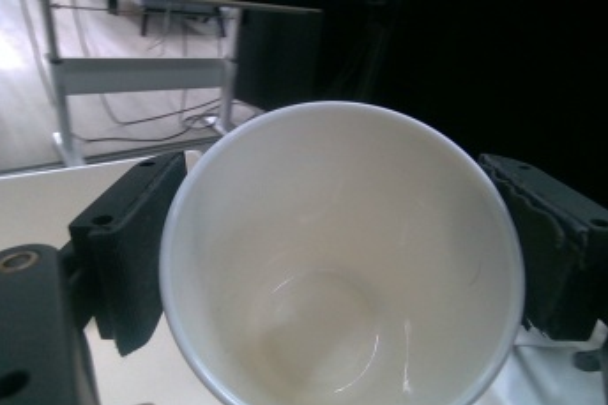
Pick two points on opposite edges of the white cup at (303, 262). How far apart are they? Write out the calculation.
Physical size ≈ 7.9 cm
Endpoints: (159, 262), (522, 262)
Apparent size = 522 − 159 = 363 px
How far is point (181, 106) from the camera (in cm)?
210.7
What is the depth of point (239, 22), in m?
1.777
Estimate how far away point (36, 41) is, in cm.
239.6
